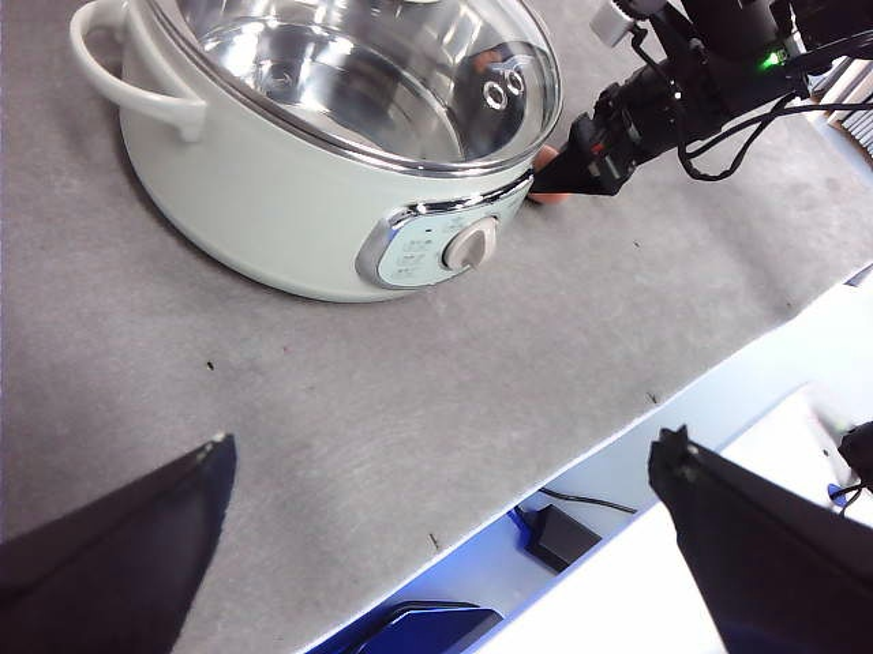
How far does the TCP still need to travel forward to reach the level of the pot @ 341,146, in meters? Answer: 0.175 m
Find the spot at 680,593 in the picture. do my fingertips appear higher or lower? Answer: higher
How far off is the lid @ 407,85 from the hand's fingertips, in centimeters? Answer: 38.6 cm
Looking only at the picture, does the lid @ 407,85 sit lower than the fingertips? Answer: no
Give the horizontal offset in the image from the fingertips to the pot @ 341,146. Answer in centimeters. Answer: 4.7 cm left
